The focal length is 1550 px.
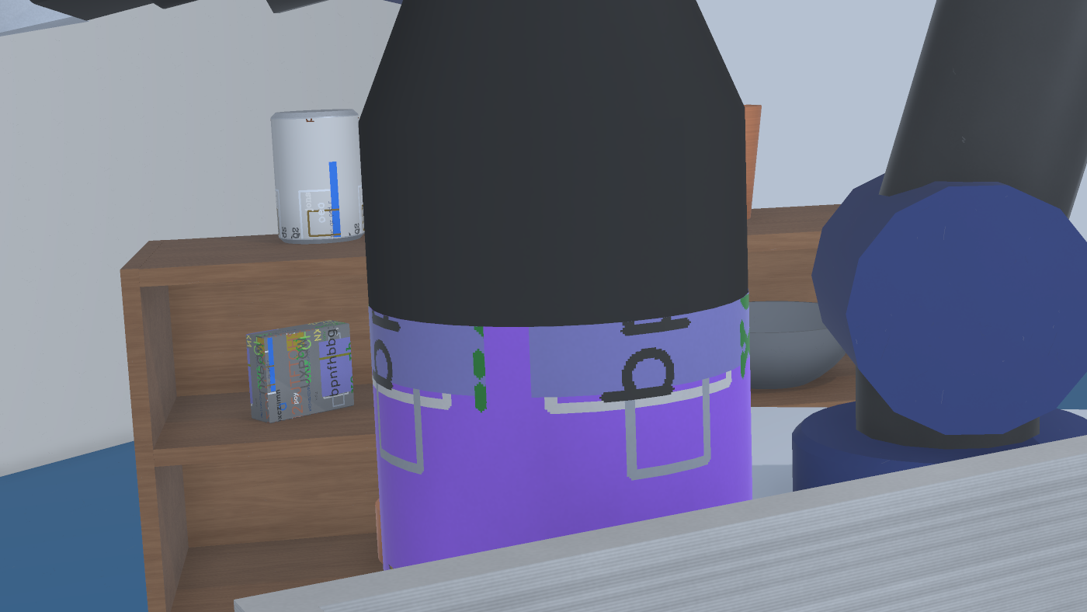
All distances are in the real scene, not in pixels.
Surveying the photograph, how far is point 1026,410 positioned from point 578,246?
383 millimetres

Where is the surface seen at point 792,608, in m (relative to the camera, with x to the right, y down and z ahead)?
(0.042, 0.051, 0.263)

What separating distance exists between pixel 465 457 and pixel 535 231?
4.4 centimetres

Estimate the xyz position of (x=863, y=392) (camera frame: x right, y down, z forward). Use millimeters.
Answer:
(135, 36, 653)

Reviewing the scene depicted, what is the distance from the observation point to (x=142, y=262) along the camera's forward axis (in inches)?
48.08

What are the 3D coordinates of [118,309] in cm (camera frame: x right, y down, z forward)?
(-100.5, 0.8, 365.8)

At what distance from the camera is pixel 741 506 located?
0.868 feet

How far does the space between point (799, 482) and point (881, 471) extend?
52 millimetres

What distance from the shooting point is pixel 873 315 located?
60.1cm

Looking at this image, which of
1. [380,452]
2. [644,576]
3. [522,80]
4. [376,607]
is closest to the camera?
[376,607]

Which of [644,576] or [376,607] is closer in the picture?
[376,607]

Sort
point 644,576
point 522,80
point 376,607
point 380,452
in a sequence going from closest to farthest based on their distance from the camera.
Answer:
point 376,607 < point 644,576 < point 522,80 < point 380,452

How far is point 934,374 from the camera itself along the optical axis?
23.78 inches

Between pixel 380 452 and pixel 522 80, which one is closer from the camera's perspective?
pixel 522 80

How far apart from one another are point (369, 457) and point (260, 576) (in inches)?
6.30

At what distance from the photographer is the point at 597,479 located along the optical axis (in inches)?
10.98

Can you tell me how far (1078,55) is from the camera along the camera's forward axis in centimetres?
60.0

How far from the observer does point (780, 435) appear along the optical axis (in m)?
0.800

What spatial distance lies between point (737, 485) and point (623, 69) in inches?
3.29

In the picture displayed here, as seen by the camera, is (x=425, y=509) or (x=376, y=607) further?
(x=425, y=509)

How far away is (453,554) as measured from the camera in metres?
0.288

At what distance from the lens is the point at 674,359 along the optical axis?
0.281 meters

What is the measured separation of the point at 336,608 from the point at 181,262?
1026 mm
